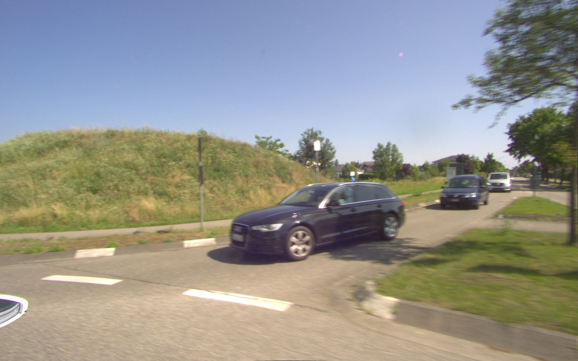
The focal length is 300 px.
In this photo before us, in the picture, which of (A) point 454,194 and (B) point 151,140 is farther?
(B) point 151,140

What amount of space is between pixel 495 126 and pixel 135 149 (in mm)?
17194

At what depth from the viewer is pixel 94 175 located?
14.6 meters

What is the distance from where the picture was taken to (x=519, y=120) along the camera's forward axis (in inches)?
2477

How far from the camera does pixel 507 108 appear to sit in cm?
640

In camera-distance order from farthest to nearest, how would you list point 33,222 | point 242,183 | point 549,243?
point 242,183, point 33,222, point 549,243

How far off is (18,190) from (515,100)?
19.1m

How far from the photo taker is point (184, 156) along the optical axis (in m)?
17.2

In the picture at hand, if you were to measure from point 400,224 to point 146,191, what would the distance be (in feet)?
38.7

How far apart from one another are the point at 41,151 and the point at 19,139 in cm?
501

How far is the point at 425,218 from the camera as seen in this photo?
11.4 metres

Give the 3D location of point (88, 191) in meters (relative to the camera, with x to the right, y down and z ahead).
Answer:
(-9.05, 0.23, 13.29)

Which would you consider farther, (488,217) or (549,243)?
(488,217)

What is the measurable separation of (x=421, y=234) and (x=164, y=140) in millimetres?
15739

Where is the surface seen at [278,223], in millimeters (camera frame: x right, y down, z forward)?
(-206, 683, 5593)

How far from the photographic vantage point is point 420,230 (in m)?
8.90

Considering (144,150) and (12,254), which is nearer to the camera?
(12,254)

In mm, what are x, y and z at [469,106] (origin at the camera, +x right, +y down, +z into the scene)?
(4097, -1743, 6708)

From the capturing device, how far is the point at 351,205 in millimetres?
6641

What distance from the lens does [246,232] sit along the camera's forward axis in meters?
5.82

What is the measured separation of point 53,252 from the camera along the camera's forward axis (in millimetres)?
6648

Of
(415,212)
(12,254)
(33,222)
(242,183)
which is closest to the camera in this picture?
(12,254)

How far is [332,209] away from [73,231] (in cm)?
912
